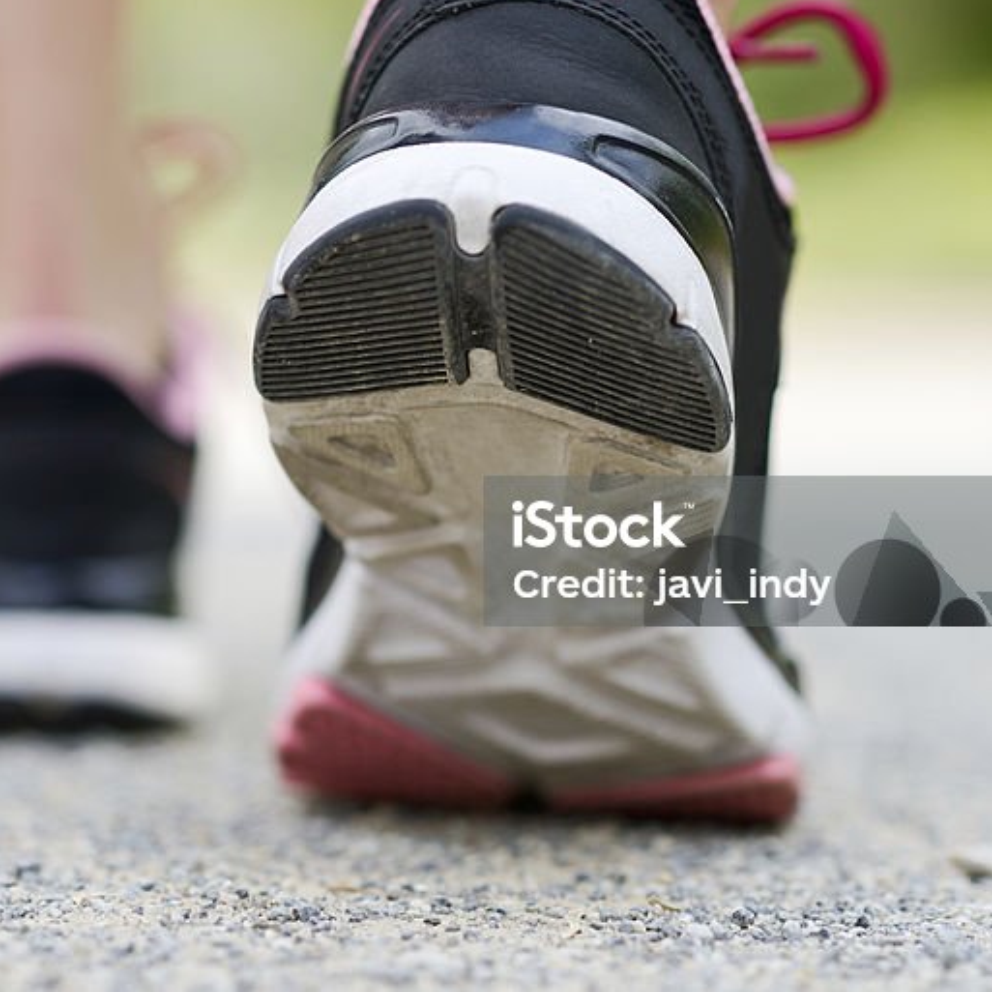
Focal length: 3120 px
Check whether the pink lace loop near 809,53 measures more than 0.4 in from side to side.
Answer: Yes.
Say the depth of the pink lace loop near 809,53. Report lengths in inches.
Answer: 23 in.
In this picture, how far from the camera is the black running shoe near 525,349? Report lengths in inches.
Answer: 18 in.
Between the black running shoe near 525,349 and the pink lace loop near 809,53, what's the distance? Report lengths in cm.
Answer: 14 cm.
